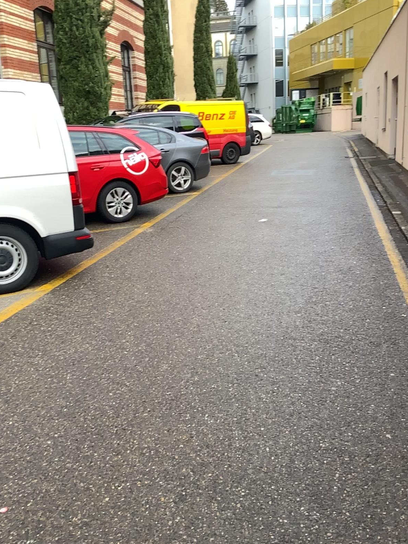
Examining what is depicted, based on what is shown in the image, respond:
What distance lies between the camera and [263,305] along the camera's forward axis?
4.54m

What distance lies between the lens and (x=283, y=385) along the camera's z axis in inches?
127

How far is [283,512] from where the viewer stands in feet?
7.19

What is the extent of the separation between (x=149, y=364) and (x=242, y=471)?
1231mm

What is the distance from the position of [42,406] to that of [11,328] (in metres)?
1.33

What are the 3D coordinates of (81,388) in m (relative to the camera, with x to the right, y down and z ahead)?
(-0.72, 0.69, 3.26)

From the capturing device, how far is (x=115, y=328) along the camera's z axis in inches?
163

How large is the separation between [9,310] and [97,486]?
2.59m

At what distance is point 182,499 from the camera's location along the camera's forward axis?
2284mm

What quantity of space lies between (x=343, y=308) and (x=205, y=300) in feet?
3.71

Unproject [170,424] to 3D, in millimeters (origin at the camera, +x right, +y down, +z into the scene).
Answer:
(-176, 790, 2841)

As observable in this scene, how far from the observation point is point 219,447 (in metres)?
2.63

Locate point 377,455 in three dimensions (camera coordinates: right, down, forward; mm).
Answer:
(802, 853, 2543)

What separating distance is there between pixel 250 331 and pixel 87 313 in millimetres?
1370

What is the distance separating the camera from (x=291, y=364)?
3.49m

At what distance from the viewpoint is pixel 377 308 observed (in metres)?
4.39

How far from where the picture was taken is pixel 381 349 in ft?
12.0
